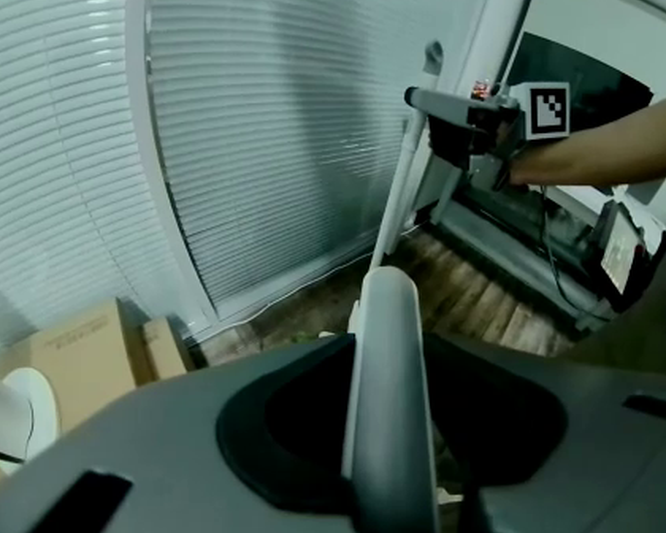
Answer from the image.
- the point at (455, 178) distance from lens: 118.9 cm.
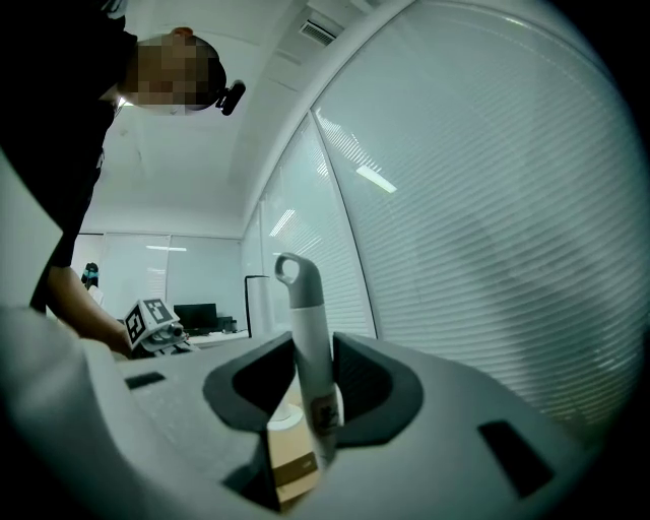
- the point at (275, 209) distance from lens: 122.1 cm.
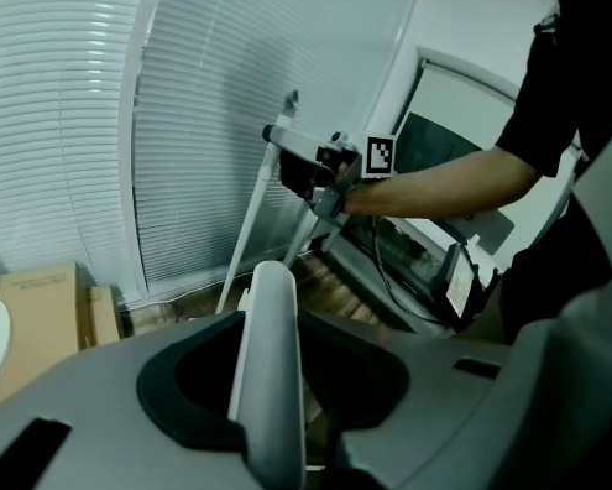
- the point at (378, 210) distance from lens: 29.5 cm.
